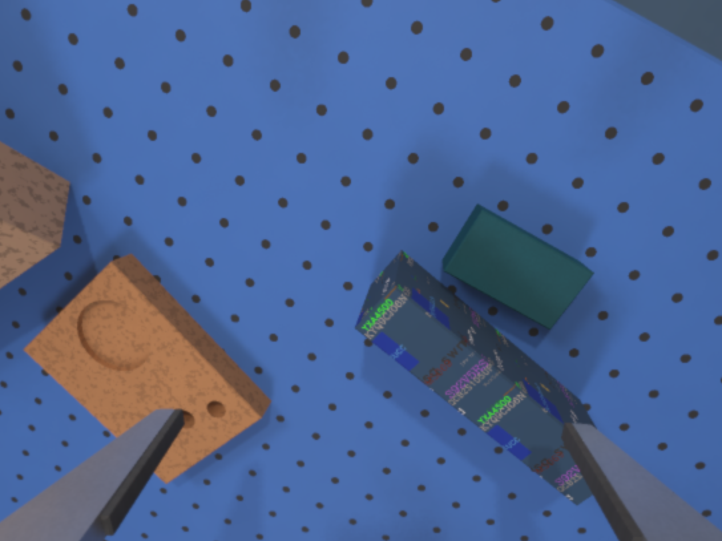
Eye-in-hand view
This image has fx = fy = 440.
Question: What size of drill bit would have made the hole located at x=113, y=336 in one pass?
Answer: 3 centimeters.

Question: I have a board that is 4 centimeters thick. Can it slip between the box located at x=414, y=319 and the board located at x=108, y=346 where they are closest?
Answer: Yes.

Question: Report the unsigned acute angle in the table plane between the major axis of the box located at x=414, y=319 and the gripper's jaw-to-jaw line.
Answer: 38 deg.

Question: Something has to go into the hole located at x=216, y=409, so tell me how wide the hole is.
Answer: 1 centimeter.

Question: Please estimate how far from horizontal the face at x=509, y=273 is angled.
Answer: 0 deg.

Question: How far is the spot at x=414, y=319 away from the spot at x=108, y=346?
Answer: 15 centimeters.

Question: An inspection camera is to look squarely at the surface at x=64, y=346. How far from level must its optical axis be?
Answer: 90 deg.

